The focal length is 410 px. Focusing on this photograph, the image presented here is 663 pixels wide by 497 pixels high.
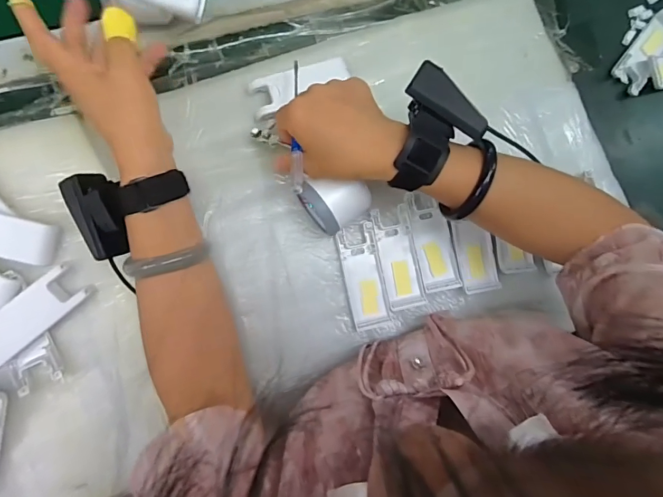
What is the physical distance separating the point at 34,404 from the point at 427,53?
0.509 meters

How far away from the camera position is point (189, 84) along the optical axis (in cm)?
41.0

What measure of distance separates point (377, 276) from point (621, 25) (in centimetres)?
42.2

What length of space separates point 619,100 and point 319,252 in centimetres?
39.9

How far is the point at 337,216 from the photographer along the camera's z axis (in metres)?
0.378

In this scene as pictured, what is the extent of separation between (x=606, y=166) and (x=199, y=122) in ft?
1.458

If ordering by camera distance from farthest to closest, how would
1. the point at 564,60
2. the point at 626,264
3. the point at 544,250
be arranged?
the point at 564,60 → the point at 544,250 → the point at 626,264

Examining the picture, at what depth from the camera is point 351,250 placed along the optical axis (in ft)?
1.373

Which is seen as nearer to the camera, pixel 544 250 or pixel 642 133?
pixel 544 250

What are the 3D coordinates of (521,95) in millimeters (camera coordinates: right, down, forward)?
(213, -171, 453)

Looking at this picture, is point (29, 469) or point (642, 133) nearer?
point (29, 469)

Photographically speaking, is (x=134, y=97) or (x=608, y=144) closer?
(x=134, y=97)

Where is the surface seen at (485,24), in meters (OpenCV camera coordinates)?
(0.167, -0.243, 0.439)

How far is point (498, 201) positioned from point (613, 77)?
27.2cm

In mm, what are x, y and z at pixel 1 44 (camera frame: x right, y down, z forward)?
(-312, -194, 390)

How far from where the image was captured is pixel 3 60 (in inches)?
15.43

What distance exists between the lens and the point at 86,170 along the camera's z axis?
15.74 inches

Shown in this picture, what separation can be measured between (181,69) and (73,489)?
409 mm

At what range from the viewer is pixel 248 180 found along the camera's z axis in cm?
41.9

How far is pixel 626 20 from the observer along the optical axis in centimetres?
48.1

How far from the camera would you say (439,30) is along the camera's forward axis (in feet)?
1.419

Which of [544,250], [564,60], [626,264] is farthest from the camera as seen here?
[564,60]

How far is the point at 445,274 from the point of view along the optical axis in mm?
430
